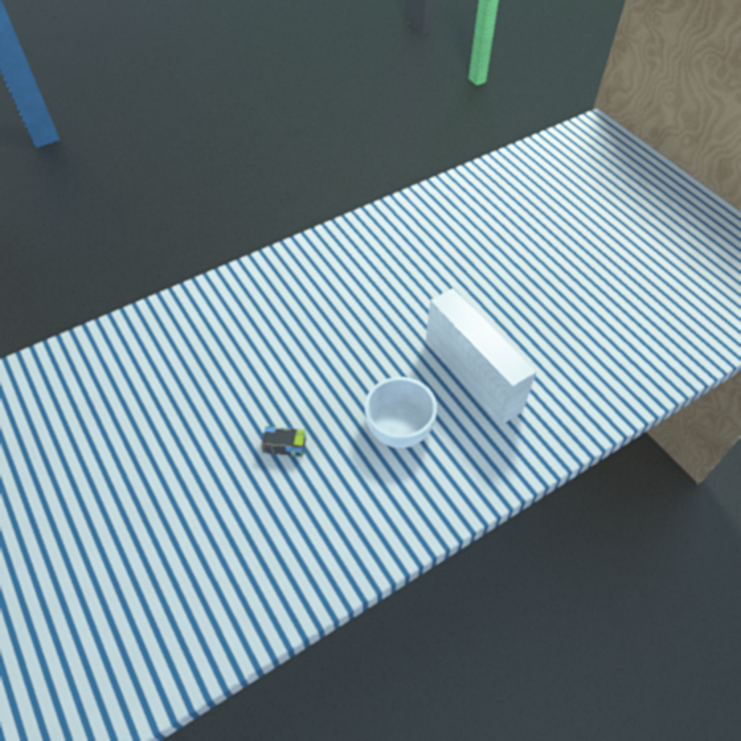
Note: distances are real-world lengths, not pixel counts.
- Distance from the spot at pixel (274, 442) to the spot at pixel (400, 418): 7.6 inches
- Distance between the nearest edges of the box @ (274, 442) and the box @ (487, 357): 10.0 inches
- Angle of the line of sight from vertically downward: 36°
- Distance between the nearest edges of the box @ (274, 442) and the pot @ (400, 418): 3.5 inches
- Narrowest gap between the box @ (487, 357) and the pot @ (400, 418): 2.9 inches
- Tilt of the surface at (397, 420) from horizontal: 0°
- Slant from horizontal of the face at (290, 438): 0°
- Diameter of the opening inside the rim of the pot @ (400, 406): 3.7 inches
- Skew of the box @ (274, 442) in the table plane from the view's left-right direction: 6°
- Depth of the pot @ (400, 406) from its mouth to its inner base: 1.8 inches
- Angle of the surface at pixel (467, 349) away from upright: 1°
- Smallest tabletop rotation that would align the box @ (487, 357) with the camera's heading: 35°
